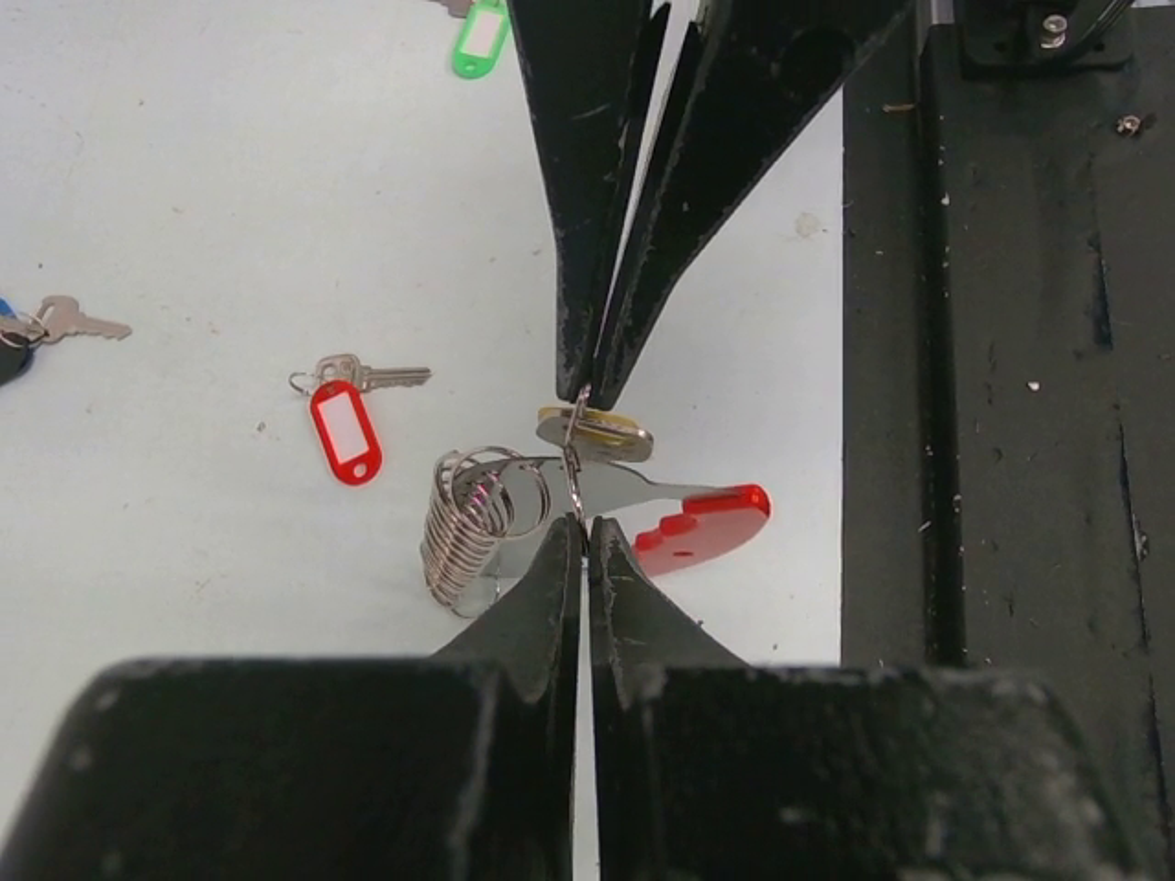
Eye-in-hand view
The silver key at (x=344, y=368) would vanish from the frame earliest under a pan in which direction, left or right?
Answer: Right
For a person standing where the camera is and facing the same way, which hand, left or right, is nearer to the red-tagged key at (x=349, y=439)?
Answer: Left
